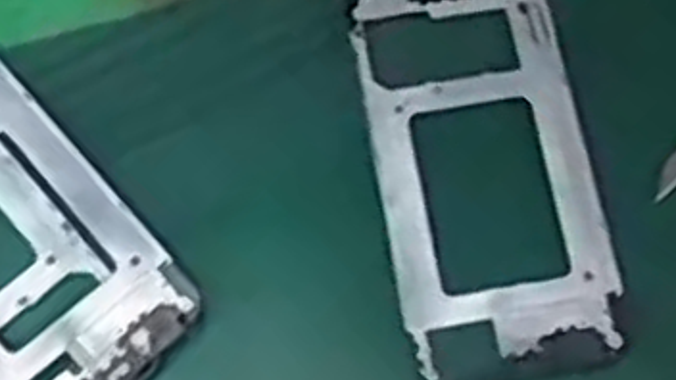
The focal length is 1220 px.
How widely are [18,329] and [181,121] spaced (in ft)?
0.32

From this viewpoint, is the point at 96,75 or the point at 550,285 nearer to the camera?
the point at 550,285

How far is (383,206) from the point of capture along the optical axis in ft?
1.43

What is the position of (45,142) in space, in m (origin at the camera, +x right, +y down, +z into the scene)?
(-0.104, -0.017, 0.440)

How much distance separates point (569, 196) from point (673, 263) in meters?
0.04

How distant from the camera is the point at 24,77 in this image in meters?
0.46

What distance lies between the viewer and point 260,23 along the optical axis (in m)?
0.47

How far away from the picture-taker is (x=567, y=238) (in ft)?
1.40

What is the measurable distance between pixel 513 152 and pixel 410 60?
5.3 cm

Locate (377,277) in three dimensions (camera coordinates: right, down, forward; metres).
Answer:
(0.014, 0.030, 0.424)

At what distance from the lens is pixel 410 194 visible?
433 mm

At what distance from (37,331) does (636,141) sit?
0.22 m

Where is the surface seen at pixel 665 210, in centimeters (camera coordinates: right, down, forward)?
(11.6, 0.7, 43.2)

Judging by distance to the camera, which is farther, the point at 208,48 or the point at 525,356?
the point at 208,48

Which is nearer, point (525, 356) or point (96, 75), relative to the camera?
point (525, 356)

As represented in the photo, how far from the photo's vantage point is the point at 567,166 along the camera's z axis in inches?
17.15

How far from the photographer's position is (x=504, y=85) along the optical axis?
446 mm

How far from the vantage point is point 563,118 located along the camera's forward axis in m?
0.44

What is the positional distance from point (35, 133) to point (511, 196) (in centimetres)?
17.1

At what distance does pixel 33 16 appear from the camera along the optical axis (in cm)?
46.9

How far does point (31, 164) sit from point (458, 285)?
157mm
